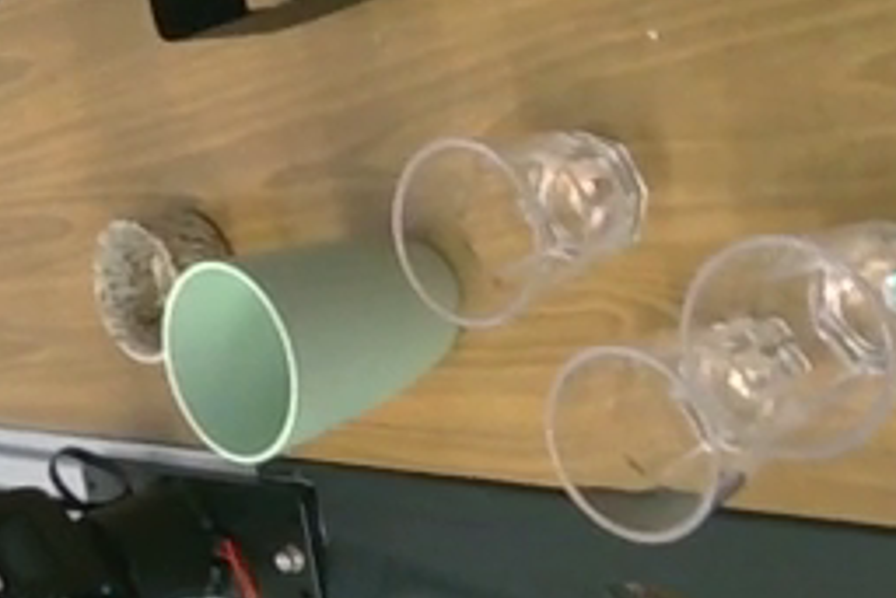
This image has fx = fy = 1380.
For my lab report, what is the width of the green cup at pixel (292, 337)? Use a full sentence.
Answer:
The real width of the green cup at pixel (292, 337) is roughly 71 millimetres.
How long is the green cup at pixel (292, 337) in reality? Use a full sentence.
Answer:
The object referred to as the green cup at pixel (292, 337) is roughly 102 millimetres long.
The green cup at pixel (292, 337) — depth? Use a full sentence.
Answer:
The scene depth at the green cup at pixel (292, 337) is 490 millimetres.
